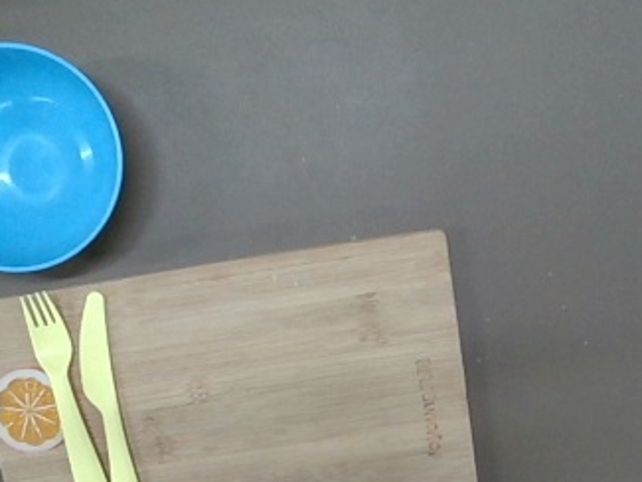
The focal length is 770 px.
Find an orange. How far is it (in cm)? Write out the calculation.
Position in the image: (20, 401)
Edges: (13, 372), (31, 451)
Apparent span = √((31 − 13)² + (451 − 372)²) = 81 px
Physical span ≈ 5.5 cm
Distance from the camera = focal length × physical span / apparent span = 770 × 5.5 / 81 = 52.3 cm
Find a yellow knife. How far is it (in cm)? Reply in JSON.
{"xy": [95, 352], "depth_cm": 51.1}
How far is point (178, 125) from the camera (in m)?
0.506
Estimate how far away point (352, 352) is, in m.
0.515
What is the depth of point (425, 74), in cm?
50.3
